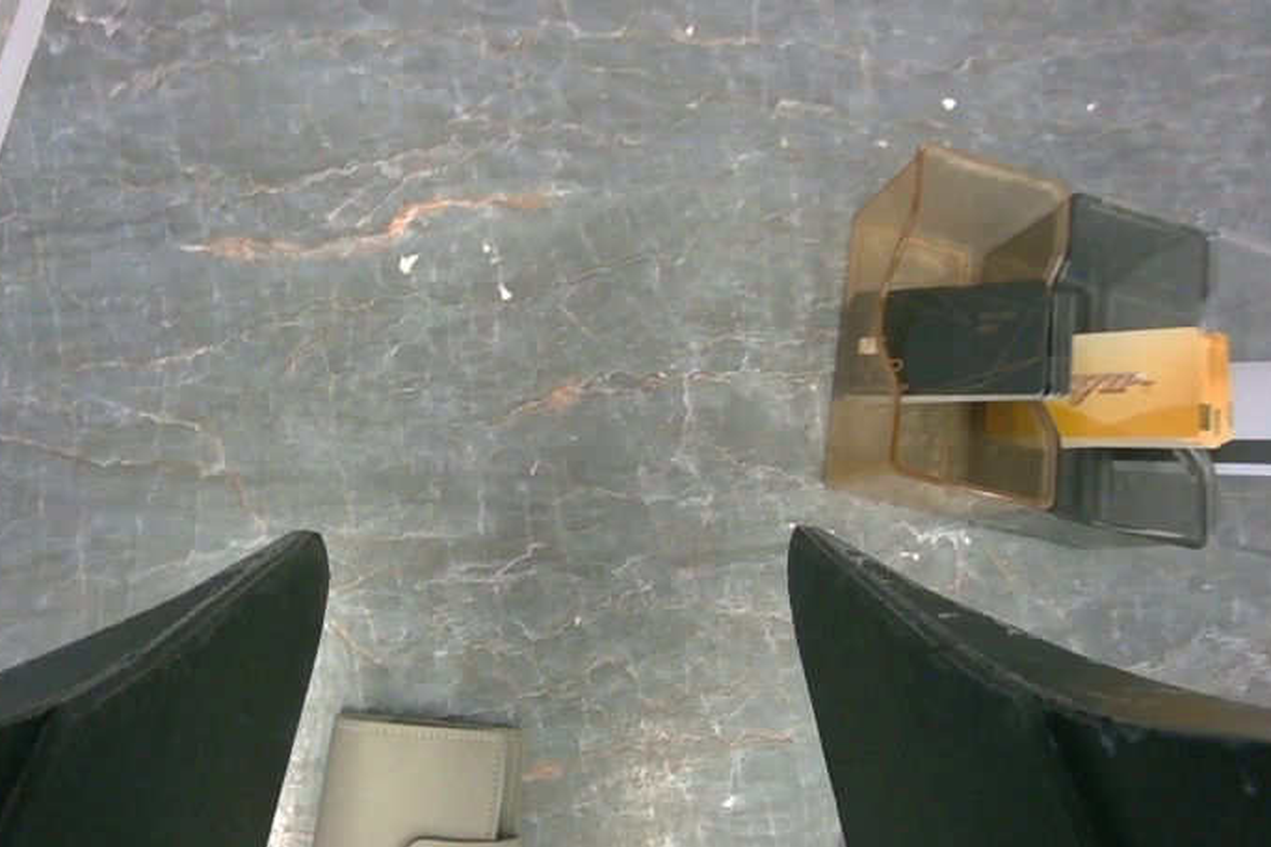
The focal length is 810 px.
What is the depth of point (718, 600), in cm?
37.8
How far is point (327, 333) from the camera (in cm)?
36.6
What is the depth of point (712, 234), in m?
0.414
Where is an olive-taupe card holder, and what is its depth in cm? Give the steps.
Position in the image: (417, 812)
Edge pixels: (321, 802), (518, 808)
Span in pixels = √((518 − 321)² + (808 − 802)²) = 197 px
True span ≈ 8.1 cm
Depth = focal length × true span ÷ span in pixels = 810 × 8.1 ÷ 197 = 33.3 cm
